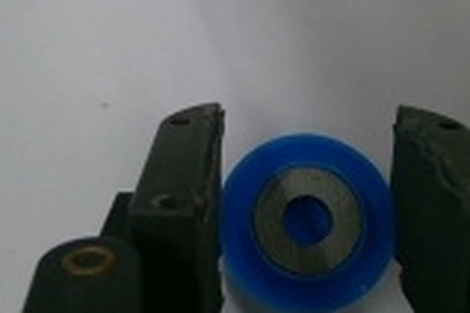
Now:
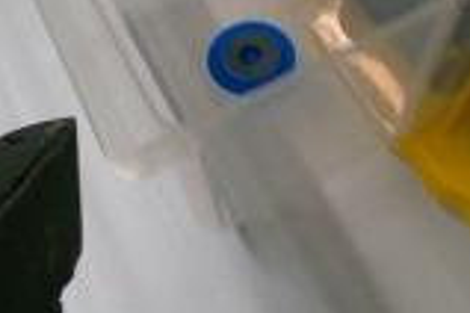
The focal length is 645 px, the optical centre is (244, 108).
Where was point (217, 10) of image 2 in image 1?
out of view
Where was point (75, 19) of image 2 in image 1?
out of view
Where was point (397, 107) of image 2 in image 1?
out of view
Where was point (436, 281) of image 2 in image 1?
out of view
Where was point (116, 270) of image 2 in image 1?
out of view
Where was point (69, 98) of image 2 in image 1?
out of view
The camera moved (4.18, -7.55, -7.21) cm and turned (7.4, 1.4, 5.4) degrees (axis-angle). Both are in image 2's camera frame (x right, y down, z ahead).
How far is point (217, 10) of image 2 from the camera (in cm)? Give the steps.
Same point in image 1: out of view, so can't triangulate
Estimated depth ≈ 26.4 cm
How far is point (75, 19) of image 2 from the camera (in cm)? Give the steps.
Same point in image 1: out of view, so can't triangulate
Estimated depth ≈ 13.9 cm
